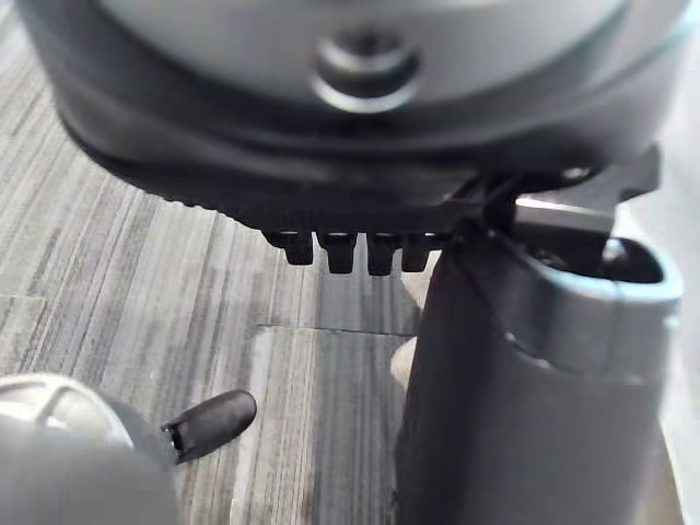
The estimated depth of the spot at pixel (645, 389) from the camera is 50 millimeters.
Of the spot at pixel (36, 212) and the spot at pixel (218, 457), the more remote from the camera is the spot at pixel (36, 212).
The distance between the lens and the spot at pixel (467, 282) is 61 millimeters.
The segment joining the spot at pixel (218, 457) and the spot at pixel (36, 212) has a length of 544 millimeters.
